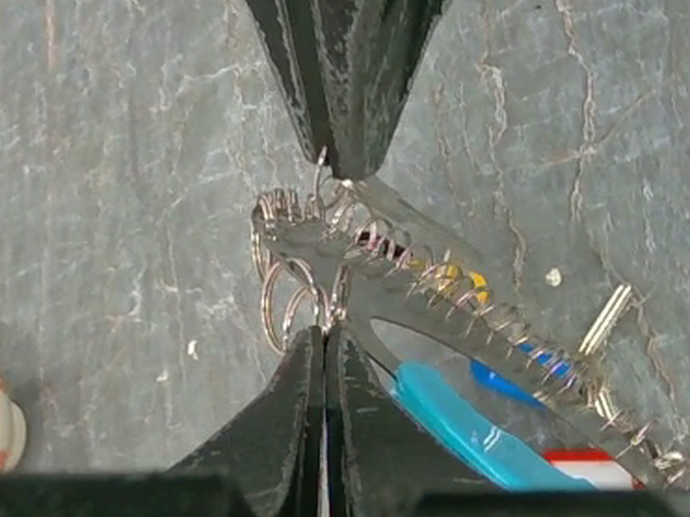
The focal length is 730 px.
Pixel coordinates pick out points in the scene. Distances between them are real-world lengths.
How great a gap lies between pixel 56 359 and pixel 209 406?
0.135 meters

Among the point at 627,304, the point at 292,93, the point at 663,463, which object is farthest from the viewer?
the point at 627,304

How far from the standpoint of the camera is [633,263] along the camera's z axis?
294 millimetres

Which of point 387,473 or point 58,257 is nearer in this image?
point 387,473

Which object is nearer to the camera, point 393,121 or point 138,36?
point 393,121

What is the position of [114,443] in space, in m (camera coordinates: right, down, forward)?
(-0.133, 0.107, 0.419)

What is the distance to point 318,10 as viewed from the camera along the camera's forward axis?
95 mm

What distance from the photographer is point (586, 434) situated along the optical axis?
279 millimetres

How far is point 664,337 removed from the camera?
28.1 cm

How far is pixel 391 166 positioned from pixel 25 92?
340 mm

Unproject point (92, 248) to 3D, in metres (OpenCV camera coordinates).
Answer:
(-0.164, -0.007, 0.470)

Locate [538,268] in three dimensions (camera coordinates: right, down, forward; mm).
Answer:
(83, 4, 313)

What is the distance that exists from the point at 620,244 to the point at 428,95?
0.122 meters

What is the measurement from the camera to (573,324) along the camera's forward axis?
30.0cm

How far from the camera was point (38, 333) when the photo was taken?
0.478 m

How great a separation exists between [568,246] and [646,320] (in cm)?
4.4

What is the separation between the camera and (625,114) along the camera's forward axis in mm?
309

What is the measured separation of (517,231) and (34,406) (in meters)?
0.328

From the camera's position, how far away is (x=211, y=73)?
1.476 ft

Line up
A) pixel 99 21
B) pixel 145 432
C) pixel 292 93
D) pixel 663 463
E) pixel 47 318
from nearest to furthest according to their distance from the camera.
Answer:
1. pixel 292 93
2. pixel 663 463
3. pixel 145 432
4. pixel 47 318
5. pixel 99 21

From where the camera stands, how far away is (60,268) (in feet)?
1.582

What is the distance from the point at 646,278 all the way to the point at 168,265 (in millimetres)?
264

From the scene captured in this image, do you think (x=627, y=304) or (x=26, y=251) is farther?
(x=26, y=251)
